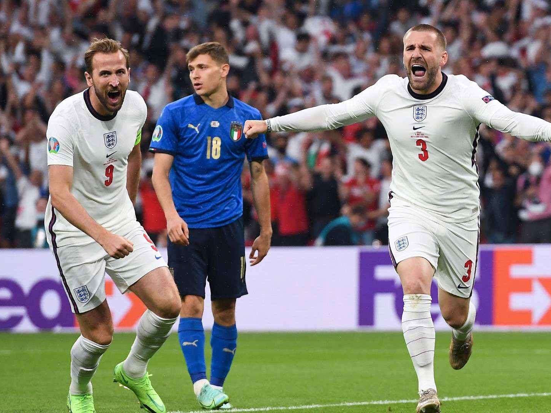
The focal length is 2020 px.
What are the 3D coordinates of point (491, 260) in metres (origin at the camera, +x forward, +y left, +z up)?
(27.91, -3.00, -0.74)

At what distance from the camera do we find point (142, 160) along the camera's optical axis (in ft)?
114

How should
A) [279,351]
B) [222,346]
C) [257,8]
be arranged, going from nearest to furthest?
1. [222,346]
2. [279,351]
3. [257,8]

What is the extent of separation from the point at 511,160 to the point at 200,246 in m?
15.4

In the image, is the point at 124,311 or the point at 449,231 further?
the point at 124,311

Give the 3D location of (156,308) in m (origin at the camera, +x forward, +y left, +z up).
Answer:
(13.01, 0.77, -0.66)

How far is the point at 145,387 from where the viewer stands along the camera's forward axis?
13547mm

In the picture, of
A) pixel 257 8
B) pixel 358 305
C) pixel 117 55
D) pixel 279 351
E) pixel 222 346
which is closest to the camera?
pixel 117 55

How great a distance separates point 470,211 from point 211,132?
2294 mm

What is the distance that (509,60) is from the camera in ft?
112

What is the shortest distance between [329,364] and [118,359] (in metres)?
2.43

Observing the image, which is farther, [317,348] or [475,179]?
[317,348]

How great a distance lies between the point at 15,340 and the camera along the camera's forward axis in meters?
26.1

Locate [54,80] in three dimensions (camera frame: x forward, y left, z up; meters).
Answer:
(36.38, 3.99, 2.26)

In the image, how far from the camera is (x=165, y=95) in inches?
1404

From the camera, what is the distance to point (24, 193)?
3167cm

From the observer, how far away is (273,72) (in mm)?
36127

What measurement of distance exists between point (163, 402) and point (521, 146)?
16240 mm

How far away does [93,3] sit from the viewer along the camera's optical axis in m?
39.2

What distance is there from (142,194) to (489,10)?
28.3 ft

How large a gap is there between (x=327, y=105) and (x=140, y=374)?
2203mm

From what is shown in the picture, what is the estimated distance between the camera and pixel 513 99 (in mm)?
32344

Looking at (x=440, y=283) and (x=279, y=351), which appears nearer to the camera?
(x=440, y=283)
